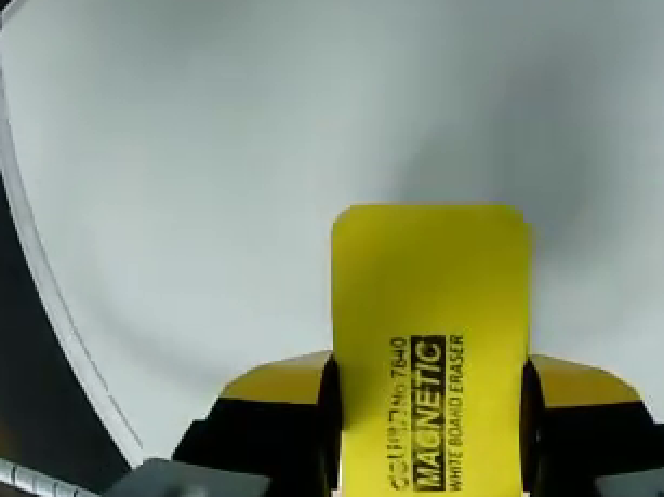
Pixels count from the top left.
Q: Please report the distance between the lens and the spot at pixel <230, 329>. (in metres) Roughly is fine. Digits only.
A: 0.20
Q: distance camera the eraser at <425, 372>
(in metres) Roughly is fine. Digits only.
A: 0.10
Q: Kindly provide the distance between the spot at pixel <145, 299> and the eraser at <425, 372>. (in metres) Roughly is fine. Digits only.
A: 0.15
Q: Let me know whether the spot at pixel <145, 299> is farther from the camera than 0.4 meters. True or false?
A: false
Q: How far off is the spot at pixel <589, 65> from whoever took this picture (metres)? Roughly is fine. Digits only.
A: 0.16
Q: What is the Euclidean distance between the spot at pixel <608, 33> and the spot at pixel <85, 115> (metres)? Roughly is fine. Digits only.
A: 0.26
